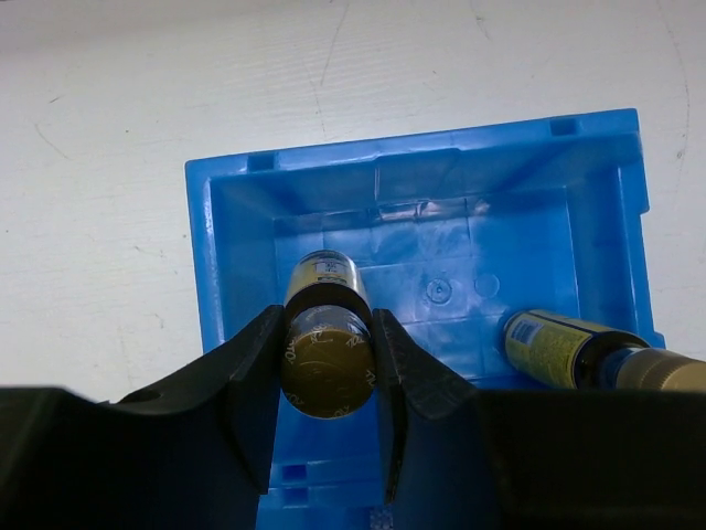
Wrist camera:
Query: what depth is the spot at pixel x=292, y=509 at
(Unit: centimetres) Digits only.
Result: 19.4
Query: In this picture, how far from the camera is the spot at pixel x=274, y=221 in centimetres? Digits only.
Result: 30.2
Query: Tell me how far it is between the spot at pixel x=590, y=158 and the slim amber gold-capped bottle located at x=324, y=359. (Unit: centimetres) Digits only.
Result: 19.2
Query: Which is at less depth: the slim amber gold-capped bottle located at x=324, y=359 or the spot at pixel x=24, y=52?
Result: slim amber gold-capped bottle located at x=324, y=359
Query: From where the camera stands, is the spot at pixel x=61, y=260 or the spot at pixel x=590, y=158 closer?
Result: spot at pixel x=590, y=158
Query: depth of the spot at pixel x=322, y=67 relative to the spot at pixel x=289, y=165, how much more
(Unit: centimetres) Digits only.
Result: 11.2
